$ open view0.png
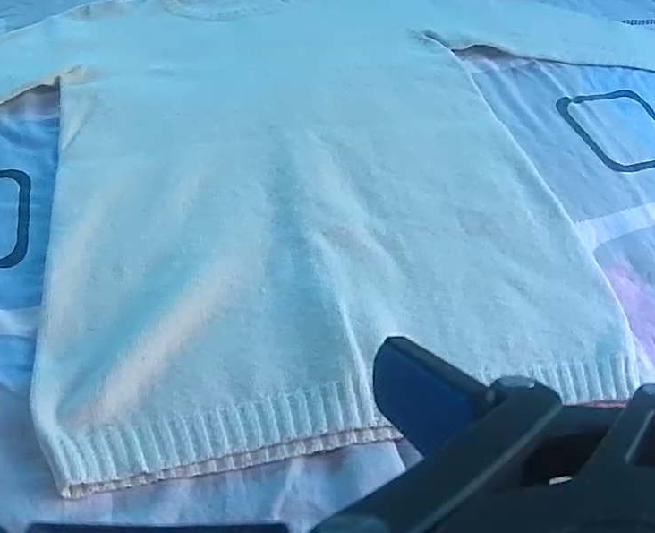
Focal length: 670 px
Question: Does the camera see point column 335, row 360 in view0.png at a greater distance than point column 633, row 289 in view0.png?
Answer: no

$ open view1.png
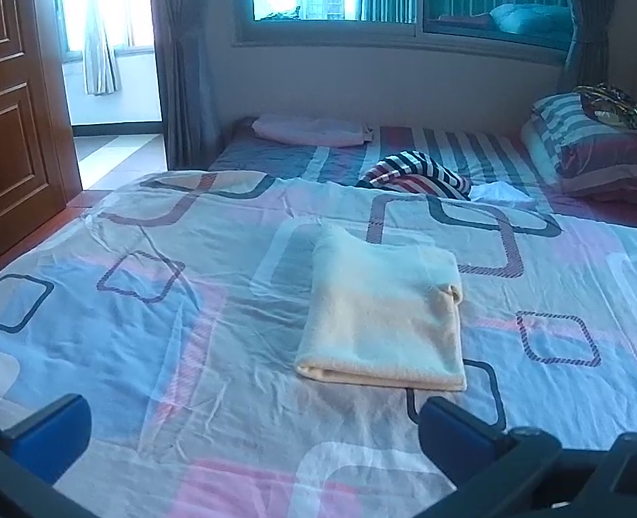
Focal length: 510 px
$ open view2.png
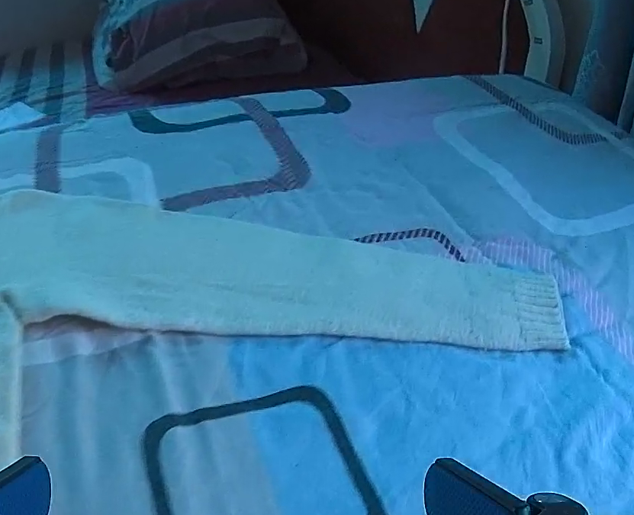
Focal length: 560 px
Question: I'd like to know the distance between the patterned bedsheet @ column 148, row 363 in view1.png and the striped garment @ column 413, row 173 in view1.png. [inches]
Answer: Roughly 40.5 inches in a straight line.

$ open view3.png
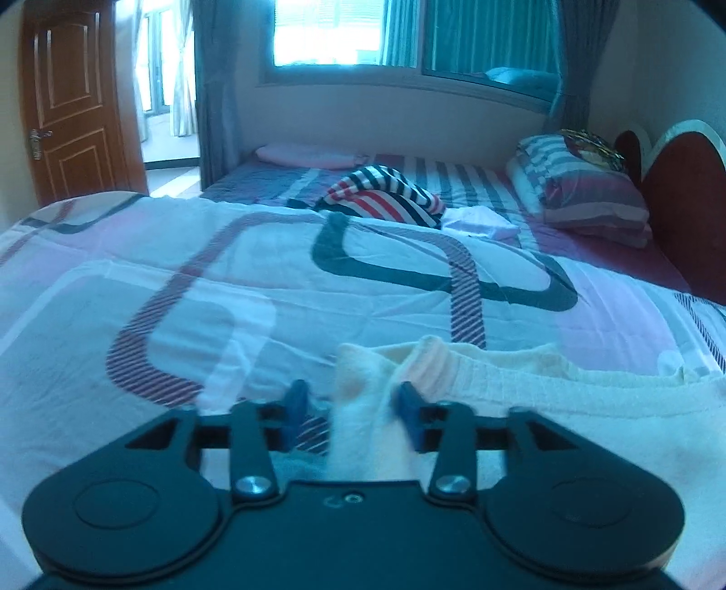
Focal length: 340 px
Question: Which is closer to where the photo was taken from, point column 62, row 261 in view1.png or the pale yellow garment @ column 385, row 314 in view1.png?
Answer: The pale yellow garment @ column 385, row 314 in view1.png is the nearer one.

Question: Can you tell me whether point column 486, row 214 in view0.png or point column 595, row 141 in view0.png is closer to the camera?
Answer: It looks like point column 486, row 214 in view0.png is nearer.

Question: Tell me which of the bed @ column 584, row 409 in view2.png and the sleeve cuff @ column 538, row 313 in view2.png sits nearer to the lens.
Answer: That's the bed.

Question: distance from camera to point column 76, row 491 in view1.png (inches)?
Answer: Somewhere near 14.4 inches.

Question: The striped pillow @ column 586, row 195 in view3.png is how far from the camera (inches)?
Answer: Maybe 37.7 inches.

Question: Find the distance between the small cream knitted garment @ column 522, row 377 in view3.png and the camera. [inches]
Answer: Its depth is about 7.5 inches.

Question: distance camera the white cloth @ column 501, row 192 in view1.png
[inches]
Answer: Close to 62.2 inches.

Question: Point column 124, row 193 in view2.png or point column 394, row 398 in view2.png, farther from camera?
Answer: Point column 124, row 193 in view2.png is more distant.

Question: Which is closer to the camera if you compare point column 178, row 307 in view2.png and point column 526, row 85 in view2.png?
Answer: Point column 178, row 307 in view2.png is closer to the camera.

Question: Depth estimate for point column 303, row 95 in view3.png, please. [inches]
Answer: Its depth is about 59.5 inches.

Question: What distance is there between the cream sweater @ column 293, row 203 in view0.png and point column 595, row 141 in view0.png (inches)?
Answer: 11.0 inches or so.

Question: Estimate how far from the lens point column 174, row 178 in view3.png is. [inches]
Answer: Estimated at 113.4 inches.

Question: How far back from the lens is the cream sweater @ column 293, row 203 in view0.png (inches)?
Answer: Roughly 18.3 inches from the viewpoint.

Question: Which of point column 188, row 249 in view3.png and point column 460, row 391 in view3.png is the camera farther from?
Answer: Point column 188, row 249 in view3.png is more distant.

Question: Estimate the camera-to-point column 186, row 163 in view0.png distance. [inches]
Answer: 19.3 inches, roughly.

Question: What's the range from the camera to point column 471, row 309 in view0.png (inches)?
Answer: 16.1 inches or so.

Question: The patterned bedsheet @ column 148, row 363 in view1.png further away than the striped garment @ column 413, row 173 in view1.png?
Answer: no

